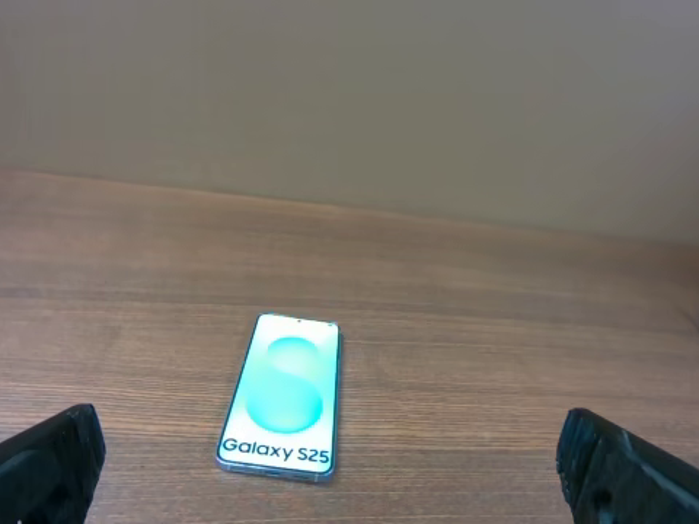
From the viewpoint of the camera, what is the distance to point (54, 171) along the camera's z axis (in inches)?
22.34

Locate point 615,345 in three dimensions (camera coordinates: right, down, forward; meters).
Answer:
(0.256, 0.081, 0.458)

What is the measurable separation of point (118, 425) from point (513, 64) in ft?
1.826

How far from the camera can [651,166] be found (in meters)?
0.666

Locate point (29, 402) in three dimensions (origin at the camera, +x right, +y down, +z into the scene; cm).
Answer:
(-19.7, 8.7, 28.3)

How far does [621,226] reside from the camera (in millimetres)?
710

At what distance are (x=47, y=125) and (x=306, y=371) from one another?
449 millimetres

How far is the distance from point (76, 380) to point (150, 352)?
51mm

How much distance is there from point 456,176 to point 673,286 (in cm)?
30.7

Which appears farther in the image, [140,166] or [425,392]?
[140,166]

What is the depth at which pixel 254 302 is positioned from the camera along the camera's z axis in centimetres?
41.5

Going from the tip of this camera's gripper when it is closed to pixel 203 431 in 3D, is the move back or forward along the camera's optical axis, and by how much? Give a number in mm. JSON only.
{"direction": "forward", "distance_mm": 194}

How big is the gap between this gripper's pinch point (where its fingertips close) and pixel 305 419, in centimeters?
21.8

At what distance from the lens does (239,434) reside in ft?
0.931

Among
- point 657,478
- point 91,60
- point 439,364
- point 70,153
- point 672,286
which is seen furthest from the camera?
point 672,286

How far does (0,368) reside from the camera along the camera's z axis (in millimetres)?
300

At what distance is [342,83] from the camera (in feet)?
1.829

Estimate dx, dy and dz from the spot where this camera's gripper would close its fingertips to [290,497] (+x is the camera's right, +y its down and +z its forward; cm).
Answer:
(-3.0, 9.8, 16.8)

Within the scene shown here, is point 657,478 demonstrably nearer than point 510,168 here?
Yes

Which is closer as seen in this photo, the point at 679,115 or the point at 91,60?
the point at 91,60

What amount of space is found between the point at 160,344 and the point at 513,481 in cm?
26.1

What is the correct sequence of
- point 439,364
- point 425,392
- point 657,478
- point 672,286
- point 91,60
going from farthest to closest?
point 672,286, point 91,60, point 439,364, point 425,392, point 657,478

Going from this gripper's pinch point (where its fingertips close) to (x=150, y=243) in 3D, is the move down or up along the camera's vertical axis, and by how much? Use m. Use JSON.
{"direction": "up", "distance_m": 0.052}

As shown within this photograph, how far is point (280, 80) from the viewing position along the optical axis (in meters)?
0.547

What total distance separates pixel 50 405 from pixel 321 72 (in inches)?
17.08

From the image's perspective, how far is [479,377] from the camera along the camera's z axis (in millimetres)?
382

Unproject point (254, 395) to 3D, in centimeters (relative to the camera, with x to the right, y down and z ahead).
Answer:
(-6.4, 8.8, 31.1)
